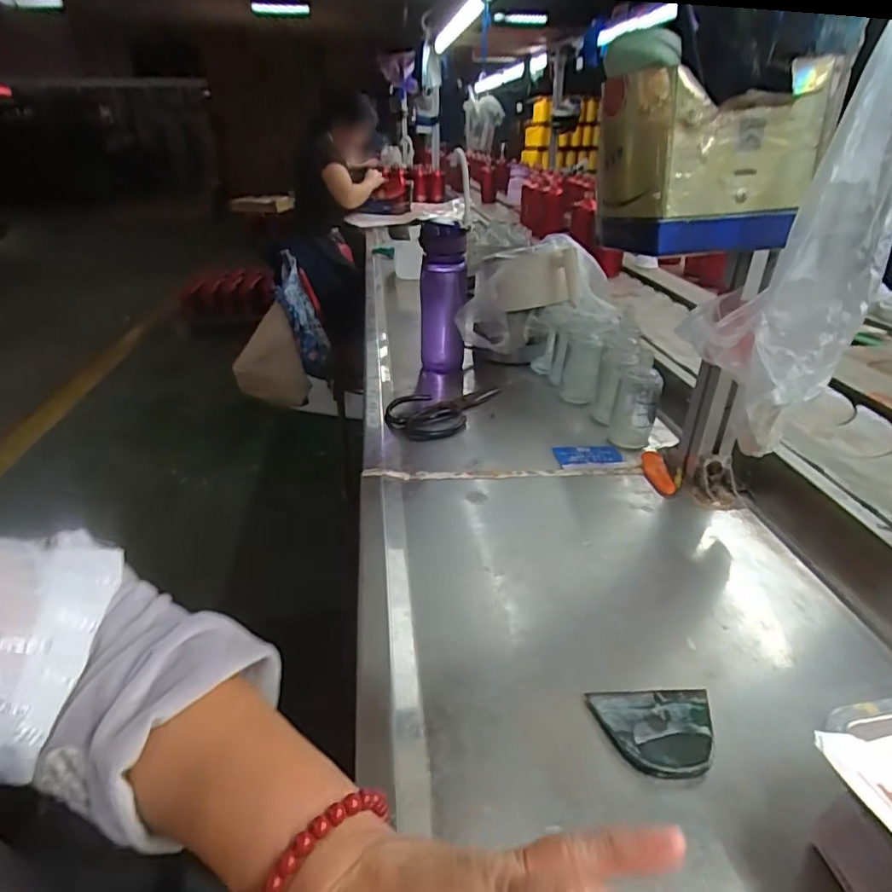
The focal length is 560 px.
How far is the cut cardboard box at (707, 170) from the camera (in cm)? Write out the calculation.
Edge pixels: (600, 130), (835, 130)
Real span ≈ 20.9 cm
Span in the image = 835 - 600 = 235 px
Depth = focal length × real span / span in the image = 560 × 20.9 / 235 = 49.8 cm
